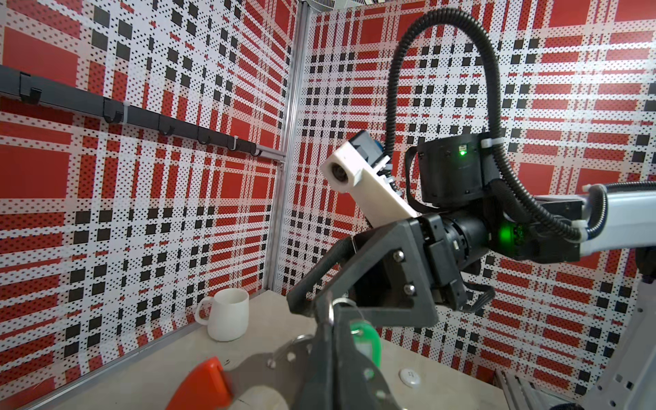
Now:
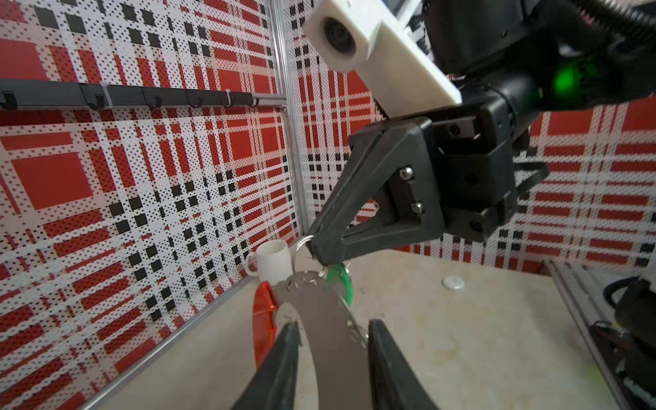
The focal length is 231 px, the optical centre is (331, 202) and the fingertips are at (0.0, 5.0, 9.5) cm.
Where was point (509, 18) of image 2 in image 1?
[472, 183]
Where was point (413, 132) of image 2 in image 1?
[403, 224]
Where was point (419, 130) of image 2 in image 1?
[408, 224]
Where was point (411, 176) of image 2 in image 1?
[403, 258]
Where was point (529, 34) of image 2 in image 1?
[484, 197]
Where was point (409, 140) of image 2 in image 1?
[400, 229]
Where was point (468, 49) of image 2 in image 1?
[441, 192]
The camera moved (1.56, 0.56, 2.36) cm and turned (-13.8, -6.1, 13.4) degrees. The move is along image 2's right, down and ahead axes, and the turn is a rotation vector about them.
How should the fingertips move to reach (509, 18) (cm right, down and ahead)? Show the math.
In image 1: (472, 183)
Lens distortion: small, but non-square pixels can throw off triangulation
Estimated depth ≈ 14.0 cm
Right of the camera ≈ 10.8 cm
Down from the camera ≈ -10.5 cm
From the fingertips = (right, down, depth) − fingertips = (10.8, -10.5, 14.0) − (0.0, 5.0, 9.5) = (10.8, -15.5, 4.5) cm
Between the fingers? no
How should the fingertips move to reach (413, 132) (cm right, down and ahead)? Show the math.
In image 1: (403, 224)
Lens distortion: small, but non-square pixels can throw off triangulation
Estimated depth ≈ 12.0 cm
Right of the camera ≈ 4.3 cm
Down from the camera ≈ -3.4 cm
From the fingertips = (right, down, depth) − fingertips = (4.3, -3.4, 12.0) − (0.0, 5.0, 9.5) = (4.3, -8.4, 2.5) cm
Between the fingers? no
